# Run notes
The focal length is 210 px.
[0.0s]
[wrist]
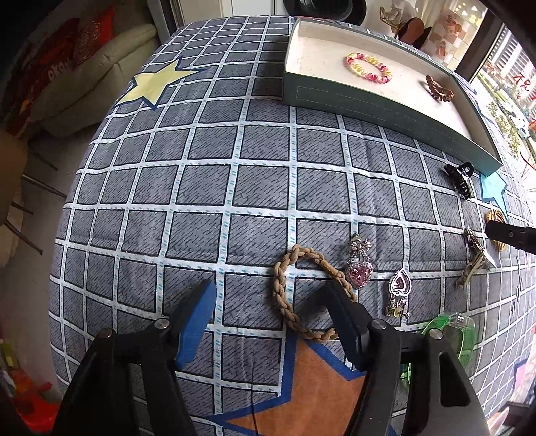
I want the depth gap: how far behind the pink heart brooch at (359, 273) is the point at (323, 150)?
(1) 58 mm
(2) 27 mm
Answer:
(2) 27 mm
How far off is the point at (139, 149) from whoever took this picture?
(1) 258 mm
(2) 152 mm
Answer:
(2) 152 mm
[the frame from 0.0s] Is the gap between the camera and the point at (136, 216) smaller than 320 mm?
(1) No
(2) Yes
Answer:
(2) Yes
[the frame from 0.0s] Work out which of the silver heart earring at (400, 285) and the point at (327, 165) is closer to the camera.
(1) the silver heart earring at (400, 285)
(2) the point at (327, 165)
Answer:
(1) the silver heart earring at (400, 285)
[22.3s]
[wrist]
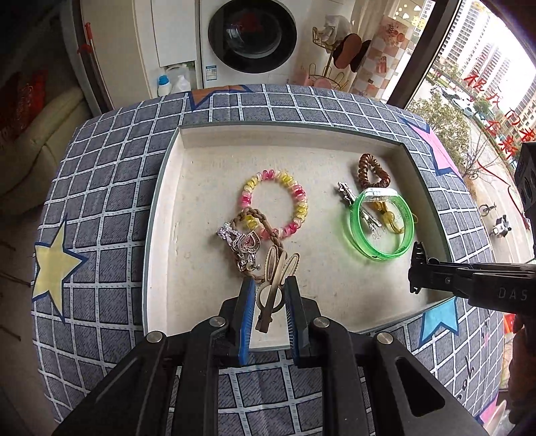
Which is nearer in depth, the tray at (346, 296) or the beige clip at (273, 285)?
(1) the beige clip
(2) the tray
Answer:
(1) the beige clip
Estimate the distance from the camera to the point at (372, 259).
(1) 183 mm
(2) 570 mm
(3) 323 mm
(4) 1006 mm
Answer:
(1) 183 mm
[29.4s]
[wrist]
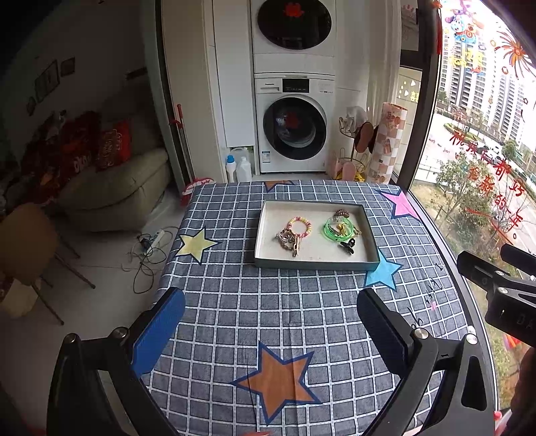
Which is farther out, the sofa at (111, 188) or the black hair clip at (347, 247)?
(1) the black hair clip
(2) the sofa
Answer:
(2) the sofa
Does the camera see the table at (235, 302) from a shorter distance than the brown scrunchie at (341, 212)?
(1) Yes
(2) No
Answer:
(1) Yes
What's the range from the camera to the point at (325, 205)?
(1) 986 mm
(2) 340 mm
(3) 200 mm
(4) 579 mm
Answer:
(4) 579 mm
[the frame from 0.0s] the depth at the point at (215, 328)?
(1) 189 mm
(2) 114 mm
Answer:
(2) 114 mm
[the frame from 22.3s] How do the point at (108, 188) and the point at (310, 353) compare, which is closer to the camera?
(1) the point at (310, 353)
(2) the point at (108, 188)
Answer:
(1) the point at (310, 353)
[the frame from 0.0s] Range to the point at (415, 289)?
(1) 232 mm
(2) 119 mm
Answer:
(2) 119 mm
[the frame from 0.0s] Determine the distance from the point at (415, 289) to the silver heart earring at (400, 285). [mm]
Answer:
16 mm
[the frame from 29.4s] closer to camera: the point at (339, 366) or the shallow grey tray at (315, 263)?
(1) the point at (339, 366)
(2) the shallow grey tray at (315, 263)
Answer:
(1) the point at (339, 366)
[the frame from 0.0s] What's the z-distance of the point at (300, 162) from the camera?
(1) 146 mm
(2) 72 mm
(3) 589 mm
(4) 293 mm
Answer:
(1) 146 mm
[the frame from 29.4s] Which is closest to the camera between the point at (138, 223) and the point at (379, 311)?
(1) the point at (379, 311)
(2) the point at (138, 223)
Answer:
(1) the point at (379, 311)
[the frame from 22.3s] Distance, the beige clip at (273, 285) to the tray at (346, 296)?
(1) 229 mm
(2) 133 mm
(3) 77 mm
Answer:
(3) 77 mm
